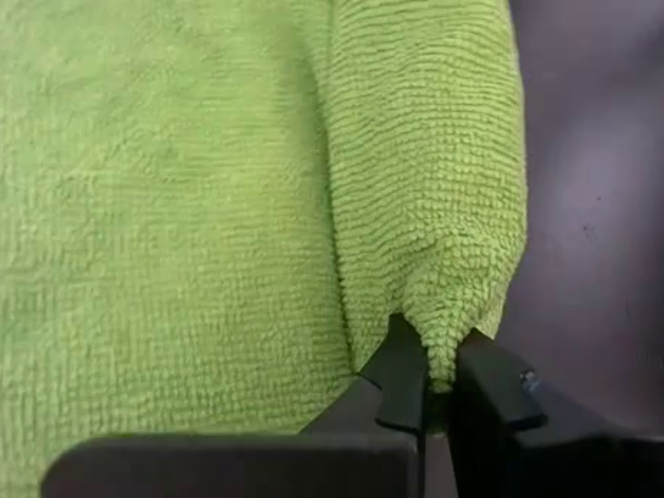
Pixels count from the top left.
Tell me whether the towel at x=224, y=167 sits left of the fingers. Yes.
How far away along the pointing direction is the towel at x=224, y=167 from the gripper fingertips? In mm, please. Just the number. 27
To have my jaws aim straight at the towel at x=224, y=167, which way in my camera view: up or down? up
